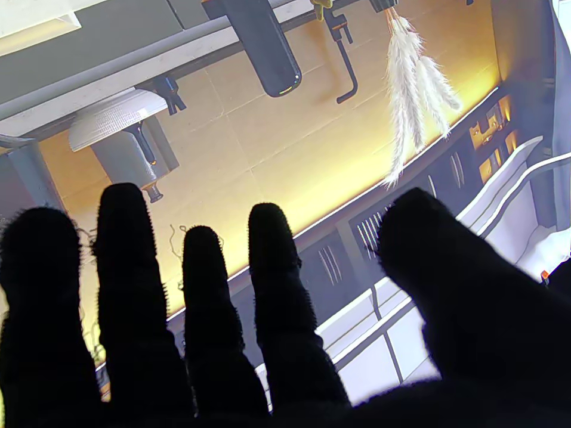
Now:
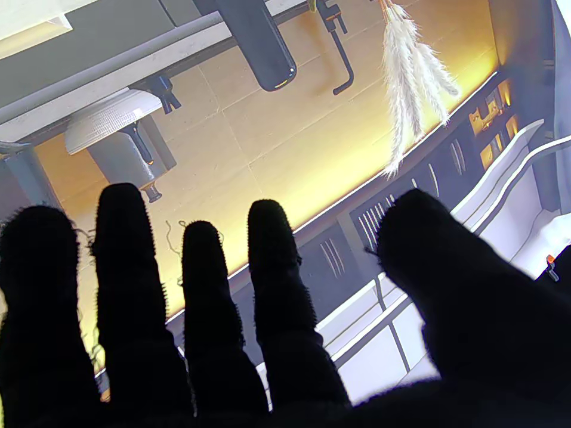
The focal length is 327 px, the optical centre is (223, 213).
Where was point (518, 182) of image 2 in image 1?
[516, 197]
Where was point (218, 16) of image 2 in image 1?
[225, 21]
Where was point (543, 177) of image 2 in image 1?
[541, 193]
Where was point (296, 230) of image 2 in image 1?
[295, 236]
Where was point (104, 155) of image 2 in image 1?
[108, 153]
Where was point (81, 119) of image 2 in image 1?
[86, 117]
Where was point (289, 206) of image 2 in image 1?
[289, 211]
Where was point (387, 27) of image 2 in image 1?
[392, 38]
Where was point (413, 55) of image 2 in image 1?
[416, 68]
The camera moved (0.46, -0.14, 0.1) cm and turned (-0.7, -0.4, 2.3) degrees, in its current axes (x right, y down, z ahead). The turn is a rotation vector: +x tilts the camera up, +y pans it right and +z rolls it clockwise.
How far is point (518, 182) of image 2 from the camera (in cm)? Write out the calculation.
Same point in image 1: (516, 197)
Lens distortion: small
With the camera's turn undone = (516, 197) rotated by (0.7, 0.4, -2.3) degrees = (519, 181)
Shift in x = 519 - 518 = 1 px, too small to triangulate
Estimated depth: about 93.4 cm
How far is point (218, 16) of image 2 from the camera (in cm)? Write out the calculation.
Same point in image 1: (225, 21)
Lens distortion: small
With the camera's turn undone = (225, 21) rotated by (0.7, 0.4, -2.3) degrees = (219, 16)
Shift in x = 219 - 218 = 1 px, too small to triangulate
Estimated depth: about 52.0 cm
